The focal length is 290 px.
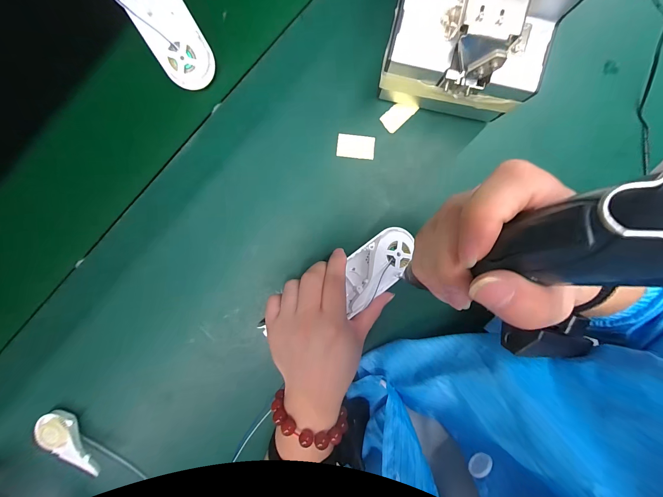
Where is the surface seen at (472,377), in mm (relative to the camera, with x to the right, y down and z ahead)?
(117, 107, 241)

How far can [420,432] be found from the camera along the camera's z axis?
0.960 feet

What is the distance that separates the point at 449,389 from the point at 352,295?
0.124m

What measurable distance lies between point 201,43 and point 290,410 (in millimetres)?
377

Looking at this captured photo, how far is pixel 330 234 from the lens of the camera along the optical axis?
1.114 feet

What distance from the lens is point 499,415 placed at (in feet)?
0.696

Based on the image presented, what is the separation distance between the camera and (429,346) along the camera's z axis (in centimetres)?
30.4

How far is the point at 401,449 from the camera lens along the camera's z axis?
0.779 ft

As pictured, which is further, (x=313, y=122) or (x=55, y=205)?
(x=313, y=122)

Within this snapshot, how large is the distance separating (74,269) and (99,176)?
12.3 cm

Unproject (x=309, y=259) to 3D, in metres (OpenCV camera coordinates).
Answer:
(-0.026, 0.013, 0.341)

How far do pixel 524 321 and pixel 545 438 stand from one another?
0.381ft

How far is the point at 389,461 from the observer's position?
232 mm

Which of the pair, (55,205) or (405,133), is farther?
(405,133)

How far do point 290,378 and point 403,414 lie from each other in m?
0.111

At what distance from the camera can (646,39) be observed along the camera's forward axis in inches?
11.07

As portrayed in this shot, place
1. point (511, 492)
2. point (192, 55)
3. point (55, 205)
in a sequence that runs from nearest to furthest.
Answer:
point (511, 492) → point (55, 205) → point (192, 55)

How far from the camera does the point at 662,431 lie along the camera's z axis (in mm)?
175

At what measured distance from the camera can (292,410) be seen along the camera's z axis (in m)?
0.281

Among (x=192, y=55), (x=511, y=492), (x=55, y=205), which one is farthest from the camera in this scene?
(x=192, y=55)

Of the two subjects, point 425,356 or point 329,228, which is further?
point 329,228

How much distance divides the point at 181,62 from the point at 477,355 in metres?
0.407

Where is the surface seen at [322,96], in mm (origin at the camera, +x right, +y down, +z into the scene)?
(-10, -165, 316)
